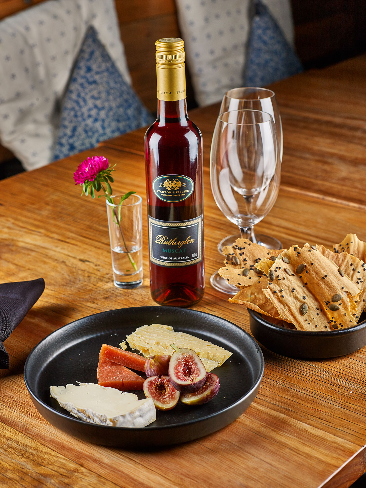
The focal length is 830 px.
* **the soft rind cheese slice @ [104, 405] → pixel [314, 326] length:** 22.0 centimetres
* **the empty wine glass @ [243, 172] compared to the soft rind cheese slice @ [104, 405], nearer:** the soft rind cheese slice
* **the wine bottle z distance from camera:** 86.5 centimetres
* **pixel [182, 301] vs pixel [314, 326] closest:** pixel [314, 326]
